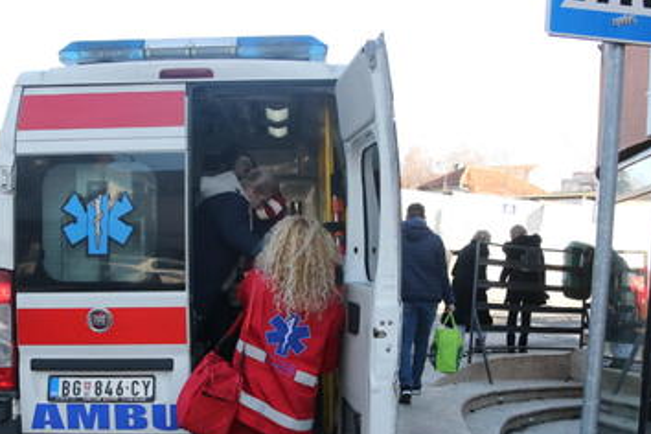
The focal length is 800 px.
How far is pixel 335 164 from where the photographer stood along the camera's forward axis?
18.1 feet

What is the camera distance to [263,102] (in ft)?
17.3

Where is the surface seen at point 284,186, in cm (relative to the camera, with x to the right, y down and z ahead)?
(-41, -30, 780)

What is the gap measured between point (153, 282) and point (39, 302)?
583 mm

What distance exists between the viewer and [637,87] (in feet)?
19.8

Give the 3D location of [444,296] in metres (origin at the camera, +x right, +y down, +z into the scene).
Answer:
(1.05, 0.72, 7.19)

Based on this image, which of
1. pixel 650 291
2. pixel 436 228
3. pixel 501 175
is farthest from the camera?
pixel 501 175

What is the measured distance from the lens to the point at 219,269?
4.51m

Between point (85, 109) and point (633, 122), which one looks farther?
point (633, 122)

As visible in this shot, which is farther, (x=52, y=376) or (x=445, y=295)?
(x=445, y=295)

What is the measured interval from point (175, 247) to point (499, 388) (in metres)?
5.39

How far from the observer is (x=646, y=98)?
5.73 meters

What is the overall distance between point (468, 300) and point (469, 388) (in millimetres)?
1862

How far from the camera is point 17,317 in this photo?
12.8 feet

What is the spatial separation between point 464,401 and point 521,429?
114 cm

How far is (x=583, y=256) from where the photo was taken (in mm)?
10351

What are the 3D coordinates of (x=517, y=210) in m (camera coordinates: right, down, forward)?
(5.89, -0.18, 25.17)

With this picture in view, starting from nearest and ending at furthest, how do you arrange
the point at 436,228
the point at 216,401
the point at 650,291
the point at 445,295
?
1. the point at 216,401
2. the point at 650,291
3. the point at 445,295
4. the point at 436,228

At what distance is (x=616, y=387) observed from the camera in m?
6.05

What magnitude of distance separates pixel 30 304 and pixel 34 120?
3.08 feet

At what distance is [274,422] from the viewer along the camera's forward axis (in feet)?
11.6

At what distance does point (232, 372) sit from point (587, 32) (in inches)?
79.6

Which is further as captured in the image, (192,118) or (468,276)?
(468,276)
